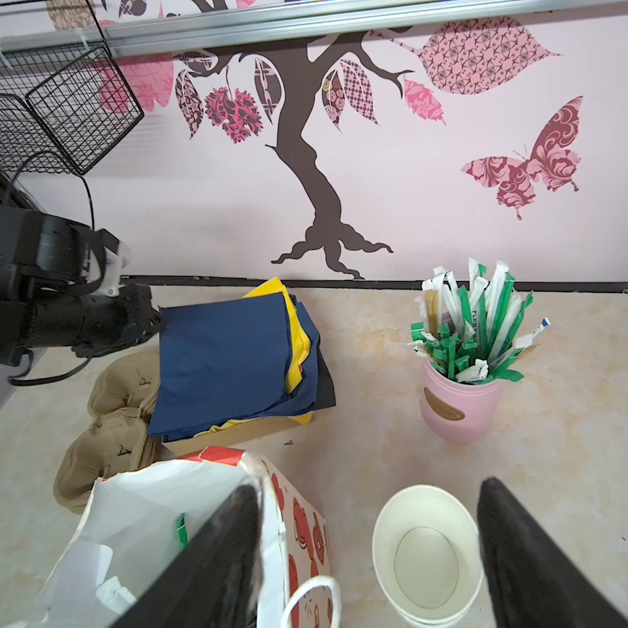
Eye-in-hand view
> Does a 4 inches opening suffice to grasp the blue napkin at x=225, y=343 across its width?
no
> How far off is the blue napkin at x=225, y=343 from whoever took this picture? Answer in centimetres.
The blue napkin at x=225, y=343 sits 58.9 centimetres from the camera.
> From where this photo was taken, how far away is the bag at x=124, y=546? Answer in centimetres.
From the viewpoint of this photo, the bag at x=124, y=546 is 26.9 centimetres away.
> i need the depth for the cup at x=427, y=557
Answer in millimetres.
In this image, the depth of the cup at x=427, y=557 is roughly 347 millimetres.
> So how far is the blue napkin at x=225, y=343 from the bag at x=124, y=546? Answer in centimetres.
The blue napkin at x=225, y=343 and the bag at x=124, y=546 sit about 34.1 centimetres from each other.
